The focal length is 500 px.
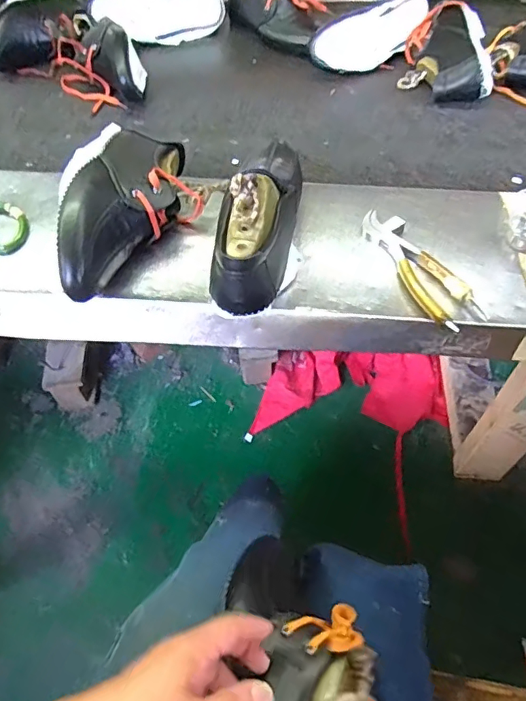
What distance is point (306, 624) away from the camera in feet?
1.409

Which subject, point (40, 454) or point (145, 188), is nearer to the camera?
point (145, 188)

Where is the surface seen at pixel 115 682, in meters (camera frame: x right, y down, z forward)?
(-0.098, 0.219, 0.328)

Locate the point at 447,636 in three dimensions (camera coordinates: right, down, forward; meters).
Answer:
(0.341, 0.530, 0.918)

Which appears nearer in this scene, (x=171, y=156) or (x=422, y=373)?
(x=171, y=156)

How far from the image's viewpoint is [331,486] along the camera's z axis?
3.552ft

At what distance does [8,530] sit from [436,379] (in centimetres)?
99.9

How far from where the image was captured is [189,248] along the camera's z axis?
23.11 inches

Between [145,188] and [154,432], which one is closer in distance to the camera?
[145,188]

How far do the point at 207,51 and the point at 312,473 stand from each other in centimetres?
87.3

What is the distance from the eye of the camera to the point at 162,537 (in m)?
1.035

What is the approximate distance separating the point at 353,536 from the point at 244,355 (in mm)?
456

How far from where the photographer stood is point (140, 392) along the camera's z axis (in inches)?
48.20

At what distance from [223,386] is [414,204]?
73.4 centimetres

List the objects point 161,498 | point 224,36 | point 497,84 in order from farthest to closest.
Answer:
point 161,498 → point 224,36 → point 497,84

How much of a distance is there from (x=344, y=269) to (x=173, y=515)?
725 millimetres

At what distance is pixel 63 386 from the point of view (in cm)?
114.5

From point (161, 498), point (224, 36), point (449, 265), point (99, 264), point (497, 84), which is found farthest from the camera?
point (161, 498)

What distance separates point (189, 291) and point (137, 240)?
81 mm

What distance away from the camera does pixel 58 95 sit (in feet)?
2.735

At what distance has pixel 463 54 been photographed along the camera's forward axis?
2.569ft

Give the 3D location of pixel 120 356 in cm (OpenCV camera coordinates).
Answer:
(-36.6, 1.5, 127.5)

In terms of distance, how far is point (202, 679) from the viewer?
0.337 meters
